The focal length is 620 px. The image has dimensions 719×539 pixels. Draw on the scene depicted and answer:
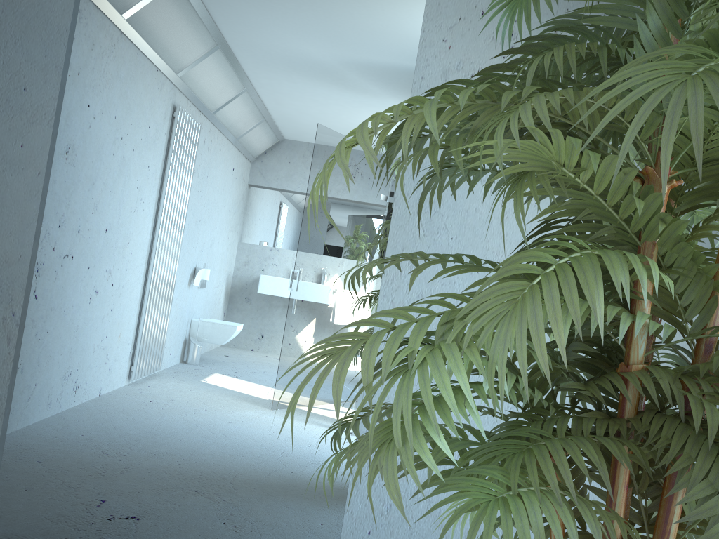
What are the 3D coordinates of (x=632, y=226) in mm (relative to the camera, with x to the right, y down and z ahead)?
(352, -56, 800)

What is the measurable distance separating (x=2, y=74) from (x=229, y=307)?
1.03 metres

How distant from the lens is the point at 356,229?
1954 mm

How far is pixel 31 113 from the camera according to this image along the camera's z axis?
1965 mm

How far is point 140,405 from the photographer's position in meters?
1.95

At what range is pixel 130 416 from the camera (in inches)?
76.9

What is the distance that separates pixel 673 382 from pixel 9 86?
205 cm

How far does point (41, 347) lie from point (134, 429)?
0.39 meters

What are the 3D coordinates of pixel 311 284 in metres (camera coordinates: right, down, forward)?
(-0.15, 0.05, 1.95)

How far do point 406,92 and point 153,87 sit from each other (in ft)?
2.64

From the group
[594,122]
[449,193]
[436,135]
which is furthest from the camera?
[449,193]

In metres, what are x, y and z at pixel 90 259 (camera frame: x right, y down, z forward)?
(-0.85, -0.03, 1.97)

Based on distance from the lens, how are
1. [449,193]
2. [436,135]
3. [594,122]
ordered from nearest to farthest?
[436,135]
[594,122]
[449,193]

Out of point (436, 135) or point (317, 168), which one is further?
point (317, 168)

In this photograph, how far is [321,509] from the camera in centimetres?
194

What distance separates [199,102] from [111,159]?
0.33m

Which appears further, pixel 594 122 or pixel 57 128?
pixel 57 128

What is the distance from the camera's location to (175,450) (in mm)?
1948

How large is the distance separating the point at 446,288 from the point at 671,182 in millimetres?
1158

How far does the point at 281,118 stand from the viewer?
1967 millimetres

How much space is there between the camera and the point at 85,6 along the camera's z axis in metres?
1.99

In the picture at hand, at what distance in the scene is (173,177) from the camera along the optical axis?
1969 millimetres

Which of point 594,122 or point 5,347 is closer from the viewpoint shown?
point 594,122
